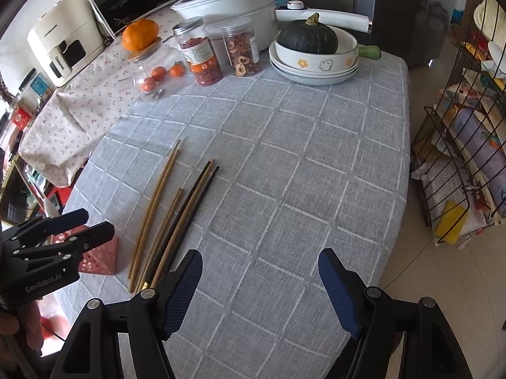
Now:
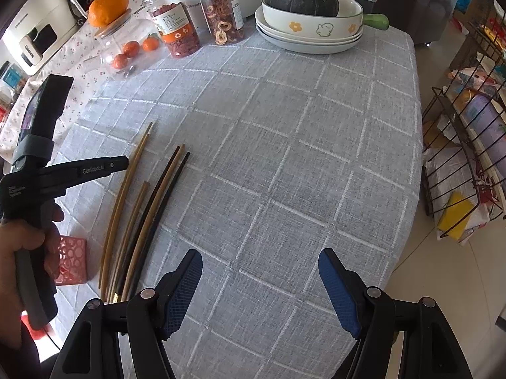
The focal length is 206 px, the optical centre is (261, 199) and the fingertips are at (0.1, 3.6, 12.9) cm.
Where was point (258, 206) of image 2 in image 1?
[274, 208]
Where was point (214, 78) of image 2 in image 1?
[237, 106]
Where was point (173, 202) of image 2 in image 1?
[204, 205]
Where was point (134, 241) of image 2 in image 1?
[168, 237]
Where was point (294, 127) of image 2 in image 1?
[302, 147]
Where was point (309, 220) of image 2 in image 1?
[314, 218]
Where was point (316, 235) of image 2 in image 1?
[320, 230]
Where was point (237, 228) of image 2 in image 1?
[258, 225]
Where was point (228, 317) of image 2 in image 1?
[248, 299]
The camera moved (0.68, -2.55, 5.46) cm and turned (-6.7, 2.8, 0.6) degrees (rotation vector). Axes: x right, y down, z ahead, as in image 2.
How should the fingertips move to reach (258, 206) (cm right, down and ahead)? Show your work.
In image 1: (274, 208)
Lens distortion: small
Corrected for the turn = (274, 208) rotated by (6.7, -2.8, -0.6) degrees = (264, 184)
Parallax in y = 184 - 206 = -22 px
Pixels from centre = 184 - 199 = -15 px
Depth = (focal length · move down - pixels from centre · move ahead) / parallax = (206 · (-2.55) - (-15) · 5.46) / (-22) = (-525.3 - (-81.9)) / (-22) = -443.4 / (-22) = 20.2 cm
Right of the camera = (x - centre x) · depth / focal length = (258 - 261) · 20.2 / 206 = -0.3 cm
Down from the camera = (y - centre y) · depth / focal length = (206 - 199) · 20.2 / 206 = 0.7 cm
Offset = (right, down, depth) - fingertips = (-0.3, 0.7, 20.2) - (0.1, 3.6, 12.9) = (-0.4, -2.9, 7.3) cm
Between the fingers? no
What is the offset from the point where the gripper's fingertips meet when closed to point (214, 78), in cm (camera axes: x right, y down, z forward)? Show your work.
In image 1: (237, 106)
Lens distortion: too large to triangulate
Estimated depth ≈ 24.8 cm
Right of the camera ≈ -6.6 cm
Down from the camera ≈ -17.2 cm
Offset = (right, down, depth) - fingertips = (-6.6, -17.2, 24.8) - (0.1, 3.6, 12.9) = (-6.7, -20.8, 11.9) cm
Between the fingers? no
